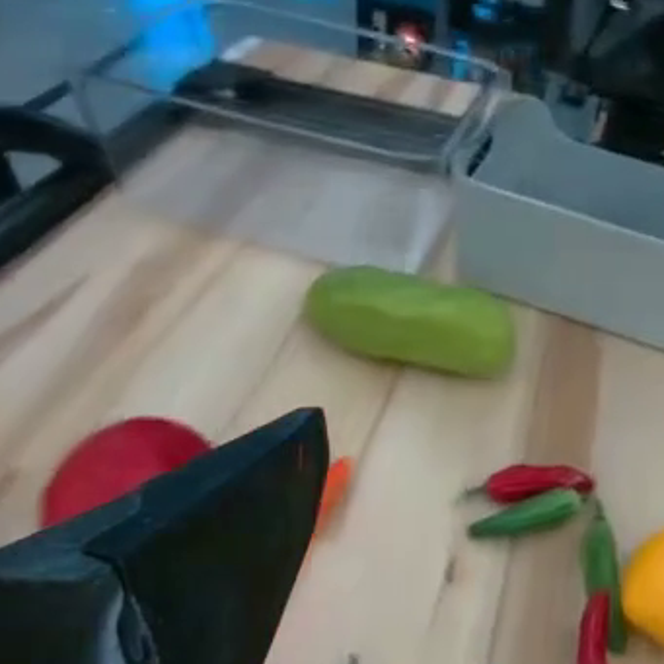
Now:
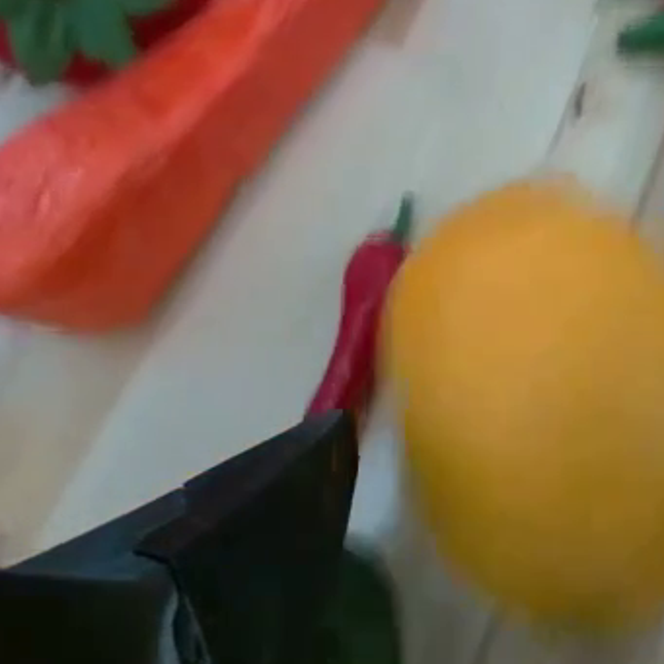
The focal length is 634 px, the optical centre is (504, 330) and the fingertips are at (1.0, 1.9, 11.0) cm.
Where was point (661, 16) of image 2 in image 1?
[493, 516]
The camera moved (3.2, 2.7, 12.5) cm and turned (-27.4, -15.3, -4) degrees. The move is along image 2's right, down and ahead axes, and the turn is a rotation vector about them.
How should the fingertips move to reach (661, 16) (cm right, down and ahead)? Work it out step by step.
In image 1: (493, 516)
Lens distortion: small
With the camera's turn undone = (493, 516) rotated by (27.4, 15.3, 4) degrees = (665, 210)
Disparity in y = 210 − 16 = 194 px
Pixels from centre = 210 − 330 = -120 px
Depth = (focal length × move down − pixels from centre × move ahead) ÷ disparity = (634 × 2.7 − (-120) × 12.5) ÷ 194 = (1711.8 − (-1500)) ÷ 194 = 3211.8 ÷ 194 = 16.6 cm
Right of the camera = (x − centre x) × depth ÷ focal length = (661 − 504) × 16.6 ÷ 634 = 4.1 cm
Down from the camera = (y − centre y) × depth ÷ focal length = (16 − 330) × 16.6 ÷ 634 = -8.2 cm
From the fingertips = (right, down, depth) − fingertips = (4.1, -8.2, 16.6) − (1.0, 1.9, 11.0) = (3.1, -10.1, 5.6) cm
If I closed now, would that point be between the fingertips? no
